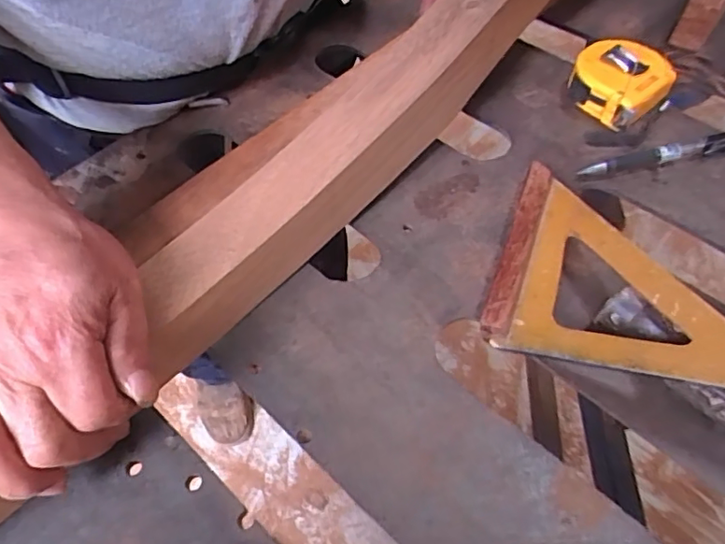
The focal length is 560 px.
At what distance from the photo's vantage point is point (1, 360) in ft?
0.785

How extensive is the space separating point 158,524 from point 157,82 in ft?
0.923

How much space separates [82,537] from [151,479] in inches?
1.60

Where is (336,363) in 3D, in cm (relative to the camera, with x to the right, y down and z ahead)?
(-1.5, 5.3, 32.9)

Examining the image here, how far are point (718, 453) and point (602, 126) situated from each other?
9.71 inches

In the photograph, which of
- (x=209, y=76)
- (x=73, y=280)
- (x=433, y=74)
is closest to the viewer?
(x=73, y=280)

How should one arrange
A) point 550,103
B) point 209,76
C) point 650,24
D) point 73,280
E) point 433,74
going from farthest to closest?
point 650,24 > point 550,103 > point 209,76 > point 433,74 > point 73,280

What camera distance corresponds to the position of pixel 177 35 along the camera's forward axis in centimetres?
34.2

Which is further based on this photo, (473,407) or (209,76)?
(209,76)

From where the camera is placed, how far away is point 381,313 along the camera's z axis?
1.127 ft

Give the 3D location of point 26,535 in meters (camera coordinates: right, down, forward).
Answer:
(-0.167, 0.131, 0.272)

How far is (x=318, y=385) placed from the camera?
0.320m

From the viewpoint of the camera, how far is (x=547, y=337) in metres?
0.312

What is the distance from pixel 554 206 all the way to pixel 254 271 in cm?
19.9

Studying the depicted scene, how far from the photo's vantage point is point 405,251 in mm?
375

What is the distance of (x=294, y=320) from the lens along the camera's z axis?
1.133 feet

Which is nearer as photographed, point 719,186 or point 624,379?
point 624,379

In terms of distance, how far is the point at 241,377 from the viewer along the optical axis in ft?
1.058

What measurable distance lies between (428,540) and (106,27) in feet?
1.056

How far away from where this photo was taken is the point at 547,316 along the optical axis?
0.320 metres

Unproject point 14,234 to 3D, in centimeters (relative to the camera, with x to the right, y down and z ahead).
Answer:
(-16.5, -1.8, 25.8)

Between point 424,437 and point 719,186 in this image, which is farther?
point 719,186
